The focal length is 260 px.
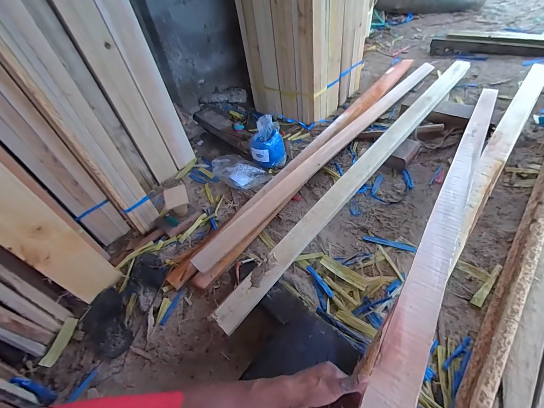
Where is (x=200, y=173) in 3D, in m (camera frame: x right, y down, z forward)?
(-0.401, -0.173, 1.458)

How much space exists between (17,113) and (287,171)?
95.3cm

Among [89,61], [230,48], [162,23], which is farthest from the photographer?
[230,48]

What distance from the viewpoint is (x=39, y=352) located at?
34.63 inches

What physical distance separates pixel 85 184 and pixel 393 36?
246.4 centimetres

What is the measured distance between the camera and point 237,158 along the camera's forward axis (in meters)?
1.44

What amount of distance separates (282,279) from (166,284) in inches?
17.28

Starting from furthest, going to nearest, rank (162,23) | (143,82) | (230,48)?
(230,48)
(162,23)
(143,82)

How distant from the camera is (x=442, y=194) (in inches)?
30.48

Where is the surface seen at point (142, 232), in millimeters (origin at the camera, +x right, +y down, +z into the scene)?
(-587, 127, 1175)

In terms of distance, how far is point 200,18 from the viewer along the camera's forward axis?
151.8cm

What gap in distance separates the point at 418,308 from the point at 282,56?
1.35 meters

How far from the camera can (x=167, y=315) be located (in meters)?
0.90

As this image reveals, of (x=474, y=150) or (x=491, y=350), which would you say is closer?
(x=491, y=350)

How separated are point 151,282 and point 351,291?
737 millimetres

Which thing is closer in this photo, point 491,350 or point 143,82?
point 491,350

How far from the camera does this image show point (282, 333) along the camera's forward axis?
25.11 inches

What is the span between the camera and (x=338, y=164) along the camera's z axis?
1.31 metres

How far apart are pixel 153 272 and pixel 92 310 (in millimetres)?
229

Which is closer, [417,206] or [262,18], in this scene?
[417,206]

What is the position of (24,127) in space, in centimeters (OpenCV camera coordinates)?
(-68.7, -21.3, 71.9)

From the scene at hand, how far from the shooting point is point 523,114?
1087 millimetres

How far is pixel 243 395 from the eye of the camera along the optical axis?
40.5cm
